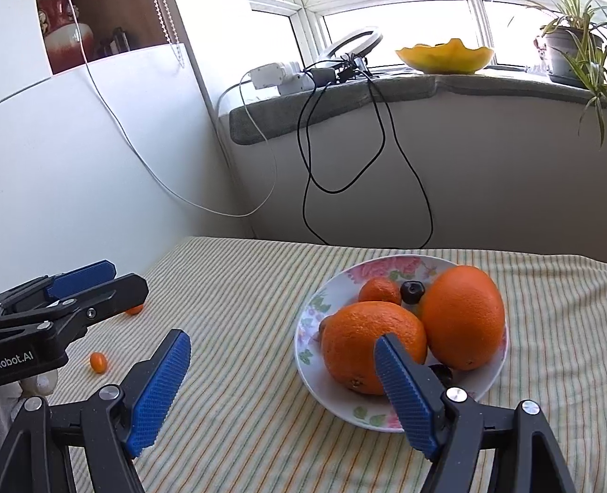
the surface at (194, 226) to the surface at (243, 445) straight line	46.5 cm.
estimated depth of the surface at (323, 124)	48.1 cm.
distance camera to the surface at (203, 200)	57.8 cm.
distance to the surface at (228, 141) minus distance to the surface at (273, 384)	36.2 cm.
